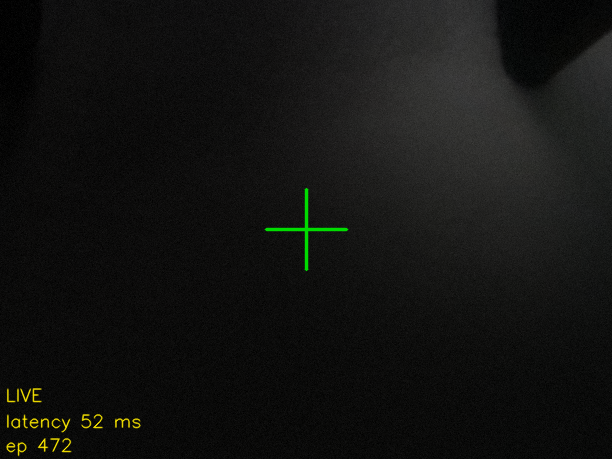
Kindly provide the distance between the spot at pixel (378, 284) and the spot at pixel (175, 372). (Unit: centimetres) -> 3.0
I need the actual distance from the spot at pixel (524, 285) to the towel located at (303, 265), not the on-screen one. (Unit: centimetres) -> 3.1
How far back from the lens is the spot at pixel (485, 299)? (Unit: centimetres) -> 9.8
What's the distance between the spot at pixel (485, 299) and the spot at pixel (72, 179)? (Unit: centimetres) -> 6.2
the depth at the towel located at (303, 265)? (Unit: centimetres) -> 10.0
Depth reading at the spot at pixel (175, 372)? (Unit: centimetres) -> 9.2
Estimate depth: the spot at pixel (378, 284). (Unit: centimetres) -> 9.9
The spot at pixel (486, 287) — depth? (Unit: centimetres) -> 9.9
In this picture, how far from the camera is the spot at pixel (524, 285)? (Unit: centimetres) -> 10.0
